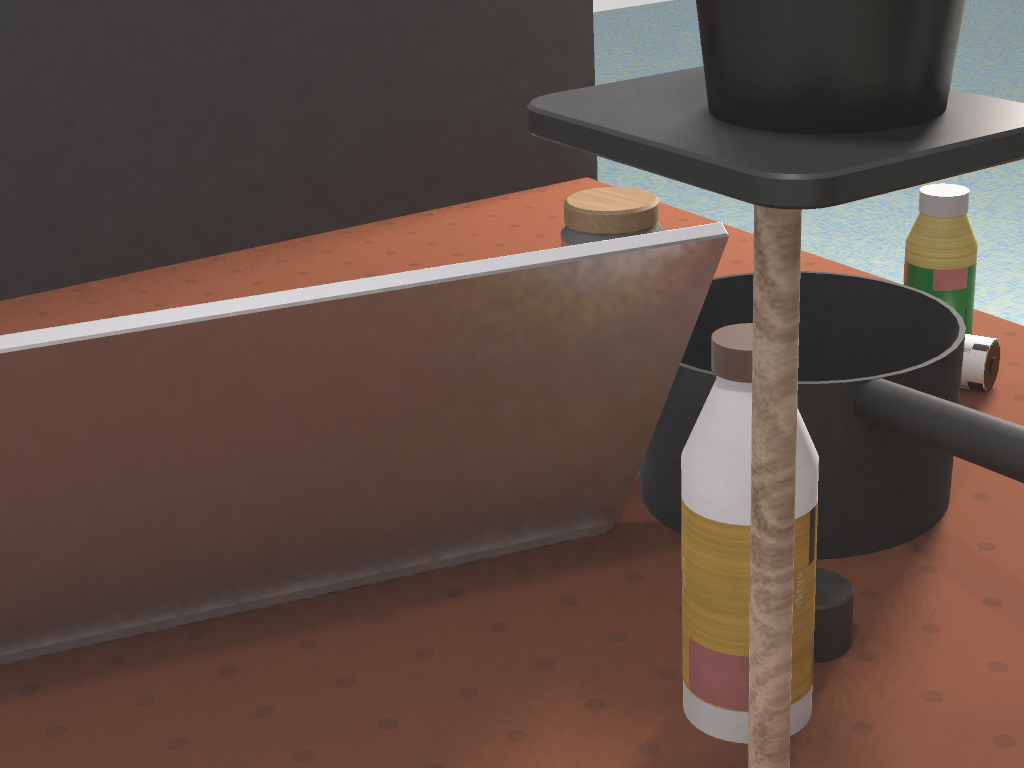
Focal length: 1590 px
**Question:** How far is point <116, 211> to the laptop seen at <330, 434>?
A) 301 mm
B) 650 mm
C) 1406 mm
D) 3041 mm
**Answer:** B) 650 mm

**Question:** Compare point <413, 177> with the laptop seen at <330, 434>: which one is closer to the camera?
A) point <413, 177>
B) the laptop seen at <330, 434>
**Answer:** B) the laptop seen at <330, 434>

**Question:** Out of point <116, 211> and point <619, 506>, which one is the farther away?
A) point <619, 506>
B) point <116, 211>
**Answer:** B) point <116, 211>

**Question:** Point <824, 369> is it farther from camera than point <799, 751>?
A) Yes
B) No
**Answer:** A) Yes

**Question:** Please tell me the depth of point <328, 429> as seen from the camera.
A) 465 mm
B) 663 mm
**Answer:** B) 663 mm

**Question:** Point <743, 377> is less than 1000 mm from camera, true?
A) Yes
B) No
**Answer:** A) Yes

**Question:** Measure the straight-line distance from point <799, 751> to point <413, 177>.
A) 840 mm
B) 418 mm
**Answer:** A) 840 mm

